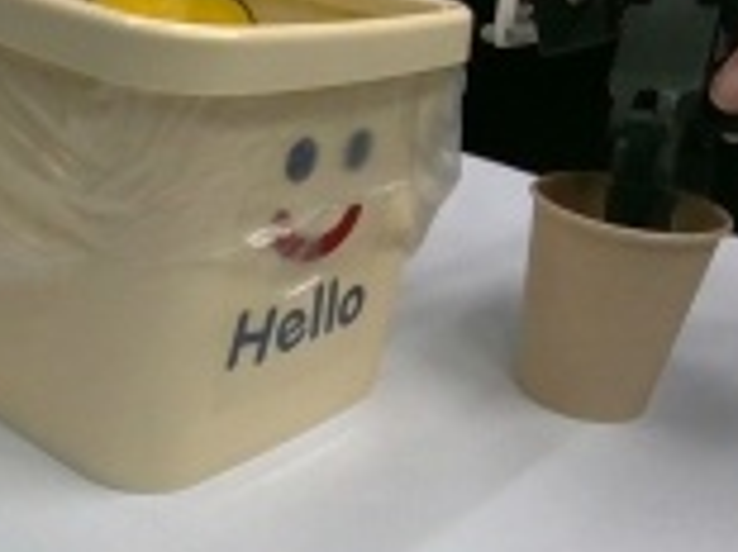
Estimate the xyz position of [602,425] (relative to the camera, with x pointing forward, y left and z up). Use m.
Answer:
(0.415, -0.088, -0.059)

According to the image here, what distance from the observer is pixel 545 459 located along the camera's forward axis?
0.384 metres

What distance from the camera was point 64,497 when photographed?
312 millimetres

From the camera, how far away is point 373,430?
0.383 metres

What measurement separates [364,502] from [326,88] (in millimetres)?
133

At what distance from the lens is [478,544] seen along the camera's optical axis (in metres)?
0.329

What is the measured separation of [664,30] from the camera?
15.55 inches

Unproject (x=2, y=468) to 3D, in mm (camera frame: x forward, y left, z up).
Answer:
(320, 119, -63)

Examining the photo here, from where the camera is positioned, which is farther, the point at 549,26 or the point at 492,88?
the point at 492,88

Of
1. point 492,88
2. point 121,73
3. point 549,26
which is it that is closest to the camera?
point 121,73

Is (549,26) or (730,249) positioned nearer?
(549,26)

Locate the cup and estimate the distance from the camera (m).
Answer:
[602, 306], 0.394 m

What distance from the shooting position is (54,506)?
0.306 meters

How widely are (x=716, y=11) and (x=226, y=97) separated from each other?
0.202 metres

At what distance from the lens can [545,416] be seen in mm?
415

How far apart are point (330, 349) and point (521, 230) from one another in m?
0.280

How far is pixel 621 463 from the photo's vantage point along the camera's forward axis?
39.2 centimetres

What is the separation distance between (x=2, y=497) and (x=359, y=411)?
14.1 cm
